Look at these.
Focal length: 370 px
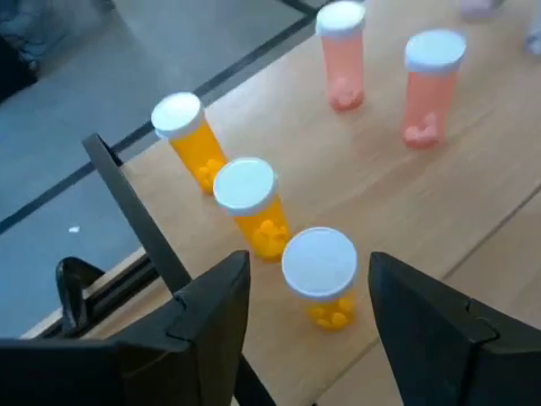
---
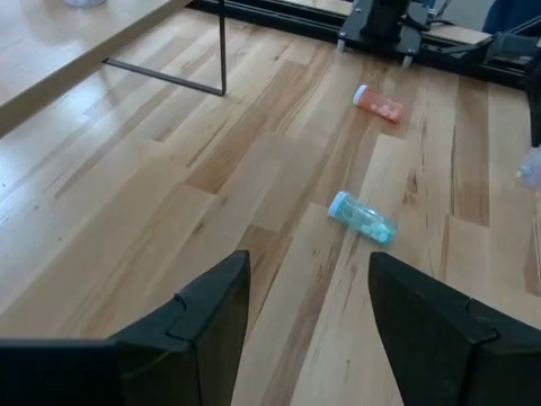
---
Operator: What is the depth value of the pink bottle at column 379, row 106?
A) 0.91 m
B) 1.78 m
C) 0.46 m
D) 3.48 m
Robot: C) 0.46 m
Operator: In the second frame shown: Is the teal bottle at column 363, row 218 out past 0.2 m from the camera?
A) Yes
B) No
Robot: A) Yes
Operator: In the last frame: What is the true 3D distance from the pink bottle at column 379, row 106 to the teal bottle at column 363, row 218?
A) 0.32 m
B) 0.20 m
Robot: B) 0.20 m
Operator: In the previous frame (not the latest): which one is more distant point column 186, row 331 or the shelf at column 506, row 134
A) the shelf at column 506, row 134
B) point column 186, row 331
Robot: A) the shelf at column 506, row 134
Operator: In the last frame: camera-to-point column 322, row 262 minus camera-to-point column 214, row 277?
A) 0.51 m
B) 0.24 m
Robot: B) 0.24 m
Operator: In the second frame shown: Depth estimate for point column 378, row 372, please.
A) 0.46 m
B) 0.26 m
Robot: B) 0.26 m
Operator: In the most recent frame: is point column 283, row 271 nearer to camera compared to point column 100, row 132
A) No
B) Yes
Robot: B) Yes
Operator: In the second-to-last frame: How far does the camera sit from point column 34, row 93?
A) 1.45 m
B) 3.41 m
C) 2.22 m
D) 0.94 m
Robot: C) 2.22 m
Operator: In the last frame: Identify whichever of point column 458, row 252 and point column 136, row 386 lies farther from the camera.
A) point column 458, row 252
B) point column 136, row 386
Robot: A) point column 458, row 252
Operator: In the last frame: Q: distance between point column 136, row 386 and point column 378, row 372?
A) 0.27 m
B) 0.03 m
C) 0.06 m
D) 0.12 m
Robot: A) 0.27 m
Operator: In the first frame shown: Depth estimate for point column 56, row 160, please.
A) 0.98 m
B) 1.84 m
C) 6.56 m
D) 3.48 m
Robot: B) 1.84 m
